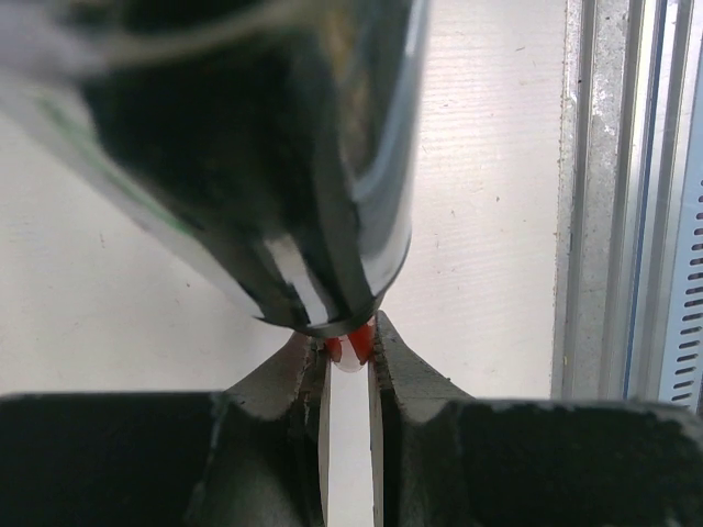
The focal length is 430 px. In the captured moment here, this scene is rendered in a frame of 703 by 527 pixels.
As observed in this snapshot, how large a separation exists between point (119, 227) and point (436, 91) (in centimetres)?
18.9

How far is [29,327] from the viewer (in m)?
0.24

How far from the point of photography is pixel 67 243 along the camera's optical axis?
0.23 metres

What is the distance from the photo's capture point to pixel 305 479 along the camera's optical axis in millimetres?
66

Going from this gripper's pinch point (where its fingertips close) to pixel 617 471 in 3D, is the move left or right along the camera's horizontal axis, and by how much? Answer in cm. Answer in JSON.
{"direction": "right", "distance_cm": 1.9}

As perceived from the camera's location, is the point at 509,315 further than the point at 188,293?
Yes

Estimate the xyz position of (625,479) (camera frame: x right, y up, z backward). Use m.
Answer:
(0.019, -0.015, -0.030)

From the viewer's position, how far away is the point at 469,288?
0.27 m

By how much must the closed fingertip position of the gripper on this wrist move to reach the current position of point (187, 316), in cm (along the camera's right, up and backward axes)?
(-9.6, -1.1, -10.1)

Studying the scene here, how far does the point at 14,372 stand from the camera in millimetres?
244

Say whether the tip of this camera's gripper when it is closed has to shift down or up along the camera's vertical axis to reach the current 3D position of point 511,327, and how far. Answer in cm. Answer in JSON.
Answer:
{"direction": "down", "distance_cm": 2.2}

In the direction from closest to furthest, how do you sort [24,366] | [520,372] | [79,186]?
[79,186] < [24,366] < [520,372]

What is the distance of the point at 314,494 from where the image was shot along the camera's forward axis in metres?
0.08

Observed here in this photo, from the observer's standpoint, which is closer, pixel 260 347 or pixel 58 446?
pixel 58 446

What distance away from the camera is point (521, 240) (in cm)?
27.0

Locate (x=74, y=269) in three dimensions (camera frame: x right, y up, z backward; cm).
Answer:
(-15.2, -0.1, -23.4)

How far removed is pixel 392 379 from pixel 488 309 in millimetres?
210

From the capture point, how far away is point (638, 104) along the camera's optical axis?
261 millimetres

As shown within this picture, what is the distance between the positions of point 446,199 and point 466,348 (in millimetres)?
101

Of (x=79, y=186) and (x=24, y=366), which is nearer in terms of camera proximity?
(x=79, y=186)

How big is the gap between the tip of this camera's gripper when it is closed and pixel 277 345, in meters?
0.13

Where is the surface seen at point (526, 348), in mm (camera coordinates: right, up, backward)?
(119, -55, -293)

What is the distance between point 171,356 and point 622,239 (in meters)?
0.30

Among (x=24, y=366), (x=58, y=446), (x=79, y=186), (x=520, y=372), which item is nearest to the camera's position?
(x=58, y=446)

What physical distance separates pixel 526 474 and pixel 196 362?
0.26m

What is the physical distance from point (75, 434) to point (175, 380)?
0.25 metres

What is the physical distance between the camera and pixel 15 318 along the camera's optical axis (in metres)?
0.24
